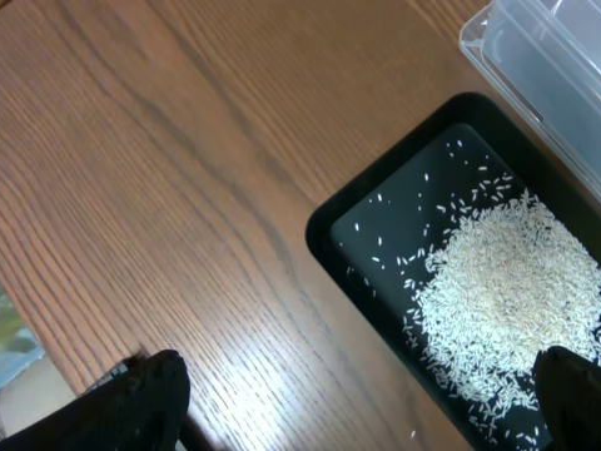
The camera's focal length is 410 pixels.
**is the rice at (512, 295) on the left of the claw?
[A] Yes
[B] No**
B

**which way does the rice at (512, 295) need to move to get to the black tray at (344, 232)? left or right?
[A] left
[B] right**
A

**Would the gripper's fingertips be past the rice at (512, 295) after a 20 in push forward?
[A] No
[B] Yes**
B

